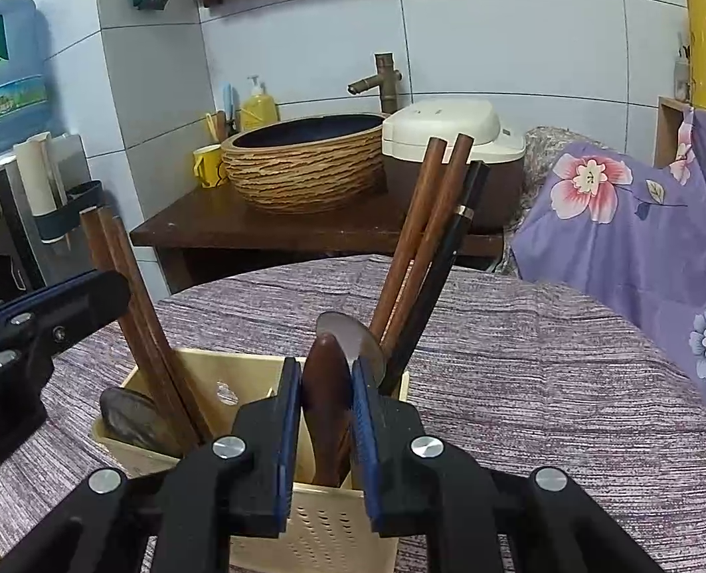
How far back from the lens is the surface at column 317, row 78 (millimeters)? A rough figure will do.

The depth of the surface at column 317, row 78 is 1005 millimeters.

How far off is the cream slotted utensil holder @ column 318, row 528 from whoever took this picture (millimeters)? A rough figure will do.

As far as I can tell, the cream slotted utensil holder @ column 318, row 528 is 159 millimeters from the camera.

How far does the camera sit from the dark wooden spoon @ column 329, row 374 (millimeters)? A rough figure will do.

The z-distance from the camera to the dark wooden spoon @ column 329, row 374 is 116 millimeters.

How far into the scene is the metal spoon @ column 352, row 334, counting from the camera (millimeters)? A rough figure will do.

From where the picture was taken, the metal spoon @ column 352, row 334 is about 157 millimeters away.

